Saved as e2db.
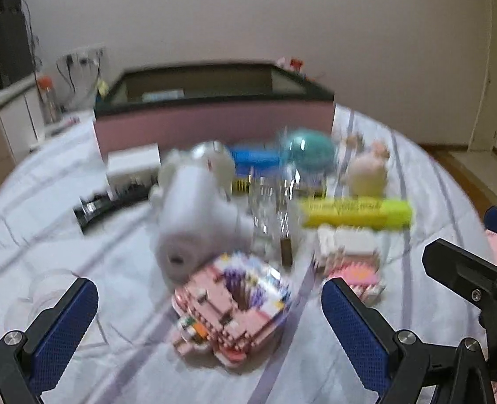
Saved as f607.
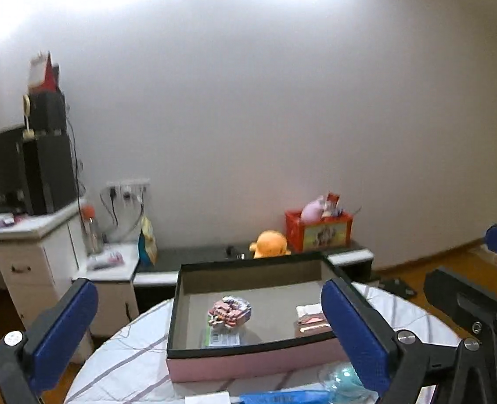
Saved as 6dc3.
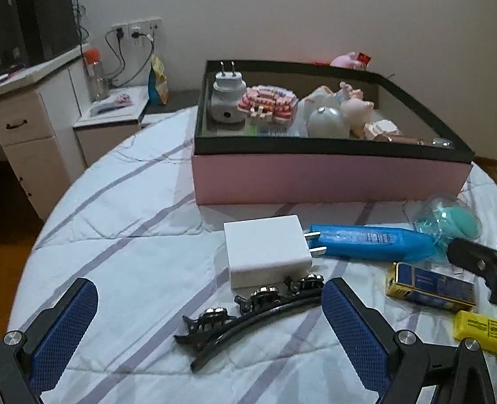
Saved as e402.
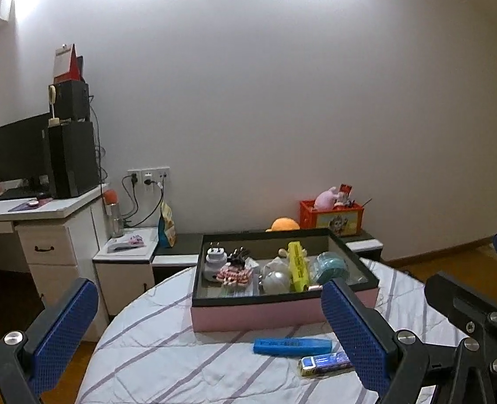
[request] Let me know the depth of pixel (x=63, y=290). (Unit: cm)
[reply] 96.3
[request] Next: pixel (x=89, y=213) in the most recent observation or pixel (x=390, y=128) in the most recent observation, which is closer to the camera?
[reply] pixel (x=89, y=213) in the most recent observation
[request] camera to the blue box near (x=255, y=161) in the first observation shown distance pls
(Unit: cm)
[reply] 24.7
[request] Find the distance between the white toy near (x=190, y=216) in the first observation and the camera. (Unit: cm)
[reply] 13.6
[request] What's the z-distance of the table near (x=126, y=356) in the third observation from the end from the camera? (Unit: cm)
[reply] 30.3
